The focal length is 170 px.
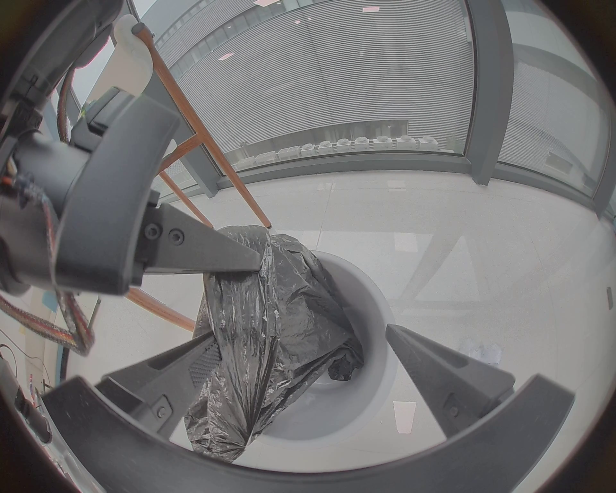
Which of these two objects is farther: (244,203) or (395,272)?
(244,203)

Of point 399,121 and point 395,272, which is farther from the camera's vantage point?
point 399,121

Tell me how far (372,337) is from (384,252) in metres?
0.328

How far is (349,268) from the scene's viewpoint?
0.632ft

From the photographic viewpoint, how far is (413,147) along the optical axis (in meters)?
0.618

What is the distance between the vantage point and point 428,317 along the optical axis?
1.033 ft

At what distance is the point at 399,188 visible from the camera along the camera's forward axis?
1.909 feet

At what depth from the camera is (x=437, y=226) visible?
0.441m

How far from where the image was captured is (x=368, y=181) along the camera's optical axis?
65.6 cm

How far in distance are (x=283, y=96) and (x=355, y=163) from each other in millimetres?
446

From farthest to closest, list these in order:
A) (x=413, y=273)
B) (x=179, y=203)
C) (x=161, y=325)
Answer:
1. (x=179, y=203)
2. (x=161, y=325)
3. (x=413, y=273)

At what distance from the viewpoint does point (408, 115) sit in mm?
512

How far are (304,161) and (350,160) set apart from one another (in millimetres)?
236

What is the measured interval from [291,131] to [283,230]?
0.516 metres

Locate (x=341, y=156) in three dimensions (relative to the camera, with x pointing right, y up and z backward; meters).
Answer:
(0.166, 0.444, -0.745)

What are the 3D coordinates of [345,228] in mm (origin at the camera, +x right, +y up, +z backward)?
(125, 64, -538)

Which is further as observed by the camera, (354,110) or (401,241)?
(354,110)

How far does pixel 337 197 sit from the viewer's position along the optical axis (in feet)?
2.100

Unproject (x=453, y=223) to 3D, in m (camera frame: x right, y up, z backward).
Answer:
(0.473, 0.078, -0.428)

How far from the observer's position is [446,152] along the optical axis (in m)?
0.566

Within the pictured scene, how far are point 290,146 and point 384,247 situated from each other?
695mm

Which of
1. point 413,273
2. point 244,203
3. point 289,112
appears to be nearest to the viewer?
point 413,273

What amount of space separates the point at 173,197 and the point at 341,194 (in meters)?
1.521
